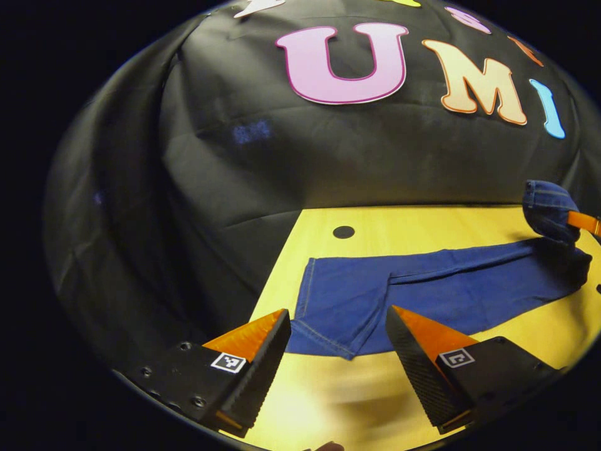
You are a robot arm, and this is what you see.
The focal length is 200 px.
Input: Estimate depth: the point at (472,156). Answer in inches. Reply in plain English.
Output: Its depth is about 14.3 inches.
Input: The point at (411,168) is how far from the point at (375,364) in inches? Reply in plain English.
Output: Estimated: 19.7 inches.
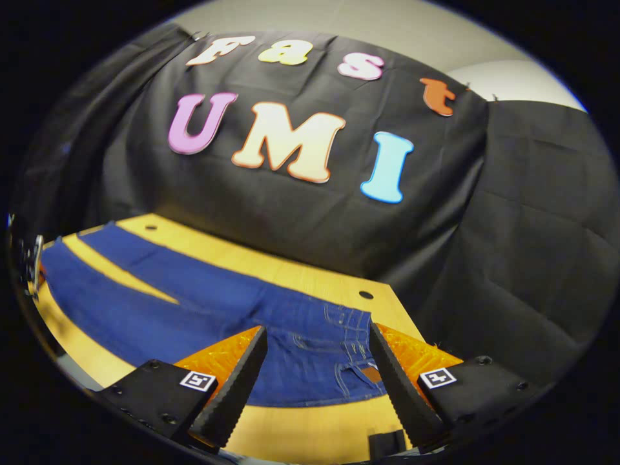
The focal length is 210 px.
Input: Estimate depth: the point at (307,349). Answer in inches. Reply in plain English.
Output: Its depth is about 13.3 inches.
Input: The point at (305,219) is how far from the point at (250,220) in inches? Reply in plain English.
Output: Estimated: 7.7 inches.
